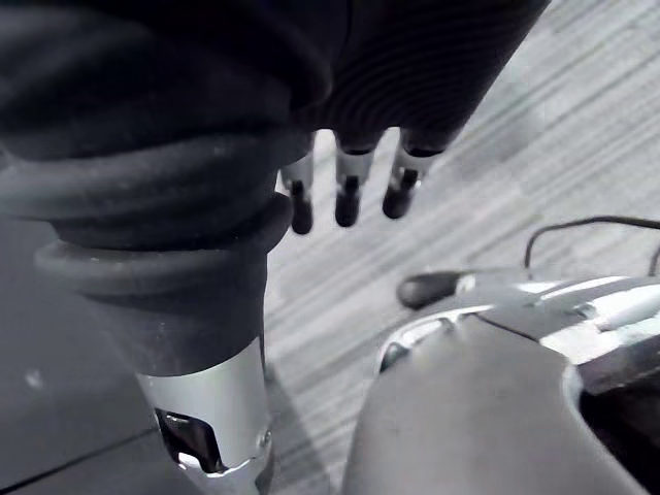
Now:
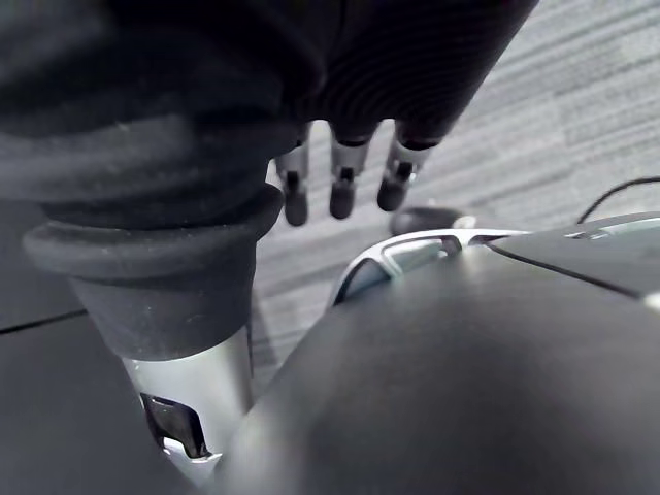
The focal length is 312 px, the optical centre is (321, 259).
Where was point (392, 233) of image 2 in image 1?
[401, 301]
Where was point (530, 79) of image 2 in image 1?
[476, 155]
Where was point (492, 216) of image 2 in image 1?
[489, 267]
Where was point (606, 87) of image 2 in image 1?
[541, 144]
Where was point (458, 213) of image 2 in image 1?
[456, 273]
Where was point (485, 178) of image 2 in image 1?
[468, 237]
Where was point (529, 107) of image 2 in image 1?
[483, 175]
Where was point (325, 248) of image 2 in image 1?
[344, 331]
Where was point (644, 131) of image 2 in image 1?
[588, 167]
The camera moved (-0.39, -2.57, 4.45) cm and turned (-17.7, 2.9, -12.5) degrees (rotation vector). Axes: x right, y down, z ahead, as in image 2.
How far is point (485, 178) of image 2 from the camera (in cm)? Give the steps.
Match in image 1: (468, 237)
Lens distortion: small
Without the rotation = (468, 237) rotated by (17.7, -2.9, 12.5) degrees = (469, 170)
Parallax in x = 469 - 485 = -16 px
Pixels from centre = 469 - 321 = 148 px
Depth = (focal length × move right - pixels from centre × move ahead) / parallax = (312 × (-0.39) - 148 × 4.45) / (-16) = (-121.68 - 658.6) / (-16) = -780.28 / (-16) = 48.8 cm
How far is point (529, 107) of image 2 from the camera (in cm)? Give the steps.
Match in image 1: (483, 175)
Lens distortion: small
Without the rotation = (483, 175) rotated by (17.7, -2.9, 12.5) degrees = (508, 105)
Parallax in x = 508 - 529 = -21 px
Pixels from centre = 508 - 321 = 187 px
Depth = (focal length × move right - pixels from centre × move ahead) / parallax = (312 × (-0.39) - 187 × 4.45) / (-21) = (-121.68 - 832.15) / (-21) = -953.83 / (-21) = 45.4 cm
